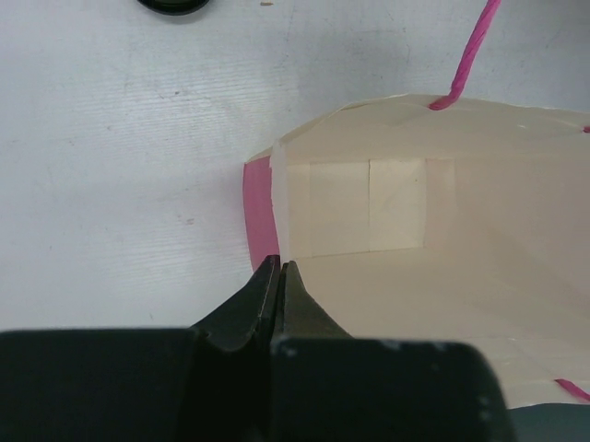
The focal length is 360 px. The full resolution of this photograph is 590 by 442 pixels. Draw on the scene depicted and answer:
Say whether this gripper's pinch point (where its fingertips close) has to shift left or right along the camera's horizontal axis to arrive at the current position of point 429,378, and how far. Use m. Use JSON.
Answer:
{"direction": "right", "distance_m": 0.017}

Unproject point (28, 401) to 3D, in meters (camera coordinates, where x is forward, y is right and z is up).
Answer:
(0.030, -0.022, -0.015)

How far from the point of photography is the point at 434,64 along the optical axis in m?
0.393

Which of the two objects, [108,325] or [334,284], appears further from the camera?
[108,325]

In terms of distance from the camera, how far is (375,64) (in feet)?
1.255

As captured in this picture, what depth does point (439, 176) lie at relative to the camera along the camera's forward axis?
400 mm

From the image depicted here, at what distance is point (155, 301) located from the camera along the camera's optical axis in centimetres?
39.9

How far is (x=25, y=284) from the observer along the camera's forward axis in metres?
0.372

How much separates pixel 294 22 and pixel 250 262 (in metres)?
0.255

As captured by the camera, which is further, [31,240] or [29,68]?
[31,240]

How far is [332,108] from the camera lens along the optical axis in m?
0.385

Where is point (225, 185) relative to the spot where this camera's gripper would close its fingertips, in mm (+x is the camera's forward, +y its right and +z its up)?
(235, -67, 59)

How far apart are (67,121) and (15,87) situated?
0.051m

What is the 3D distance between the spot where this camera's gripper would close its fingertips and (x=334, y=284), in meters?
0.224

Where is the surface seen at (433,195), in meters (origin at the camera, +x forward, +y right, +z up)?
(0.408, 0.159, 0.033)

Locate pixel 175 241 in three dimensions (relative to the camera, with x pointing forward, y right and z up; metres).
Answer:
(0.388, -0.126, -0.018)

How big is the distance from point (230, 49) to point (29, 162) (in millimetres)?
224

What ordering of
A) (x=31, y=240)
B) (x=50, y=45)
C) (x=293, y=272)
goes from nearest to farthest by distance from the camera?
1. (x=293, y=272)
2. (x=50, y=45)
3. (x=31, y=240)

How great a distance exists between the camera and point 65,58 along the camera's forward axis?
1.098 ft

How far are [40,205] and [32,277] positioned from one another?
0.077 m

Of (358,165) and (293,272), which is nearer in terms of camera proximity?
(293,272)

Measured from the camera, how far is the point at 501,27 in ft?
1.298

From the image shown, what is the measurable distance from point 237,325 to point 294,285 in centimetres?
3.2

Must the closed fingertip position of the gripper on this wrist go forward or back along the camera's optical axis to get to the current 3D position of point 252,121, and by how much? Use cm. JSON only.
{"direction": "forward", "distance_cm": 22.5}

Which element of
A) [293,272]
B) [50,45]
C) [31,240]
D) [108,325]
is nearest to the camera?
[293,272]

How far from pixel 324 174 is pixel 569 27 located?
0.329 m

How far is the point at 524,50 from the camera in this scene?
406mm
